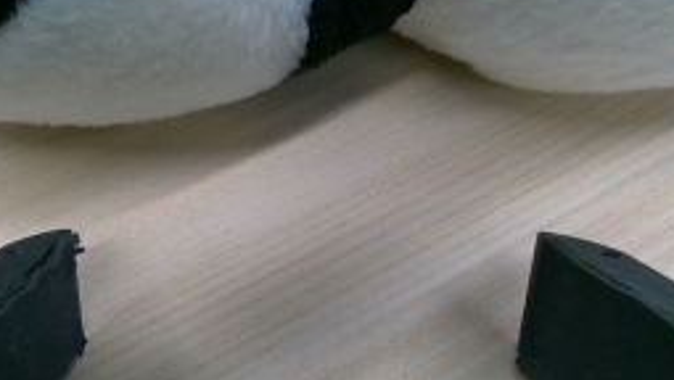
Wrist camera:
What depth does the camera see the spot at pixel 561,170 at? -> Approx. 13.1 centimeters.
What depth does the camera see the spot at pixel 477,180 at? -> Approx. 12.7 centimeters.
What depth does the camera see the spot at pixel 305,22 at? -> Approx. 8.8 centimeters.
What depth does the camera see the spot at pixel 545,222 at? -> Approx. 12.4 centimeters.
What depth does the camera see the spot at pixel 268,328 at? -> Approx. 10.4 centimeters.
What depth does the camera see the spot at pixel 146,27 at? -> Approx. 7.4 centimeters.
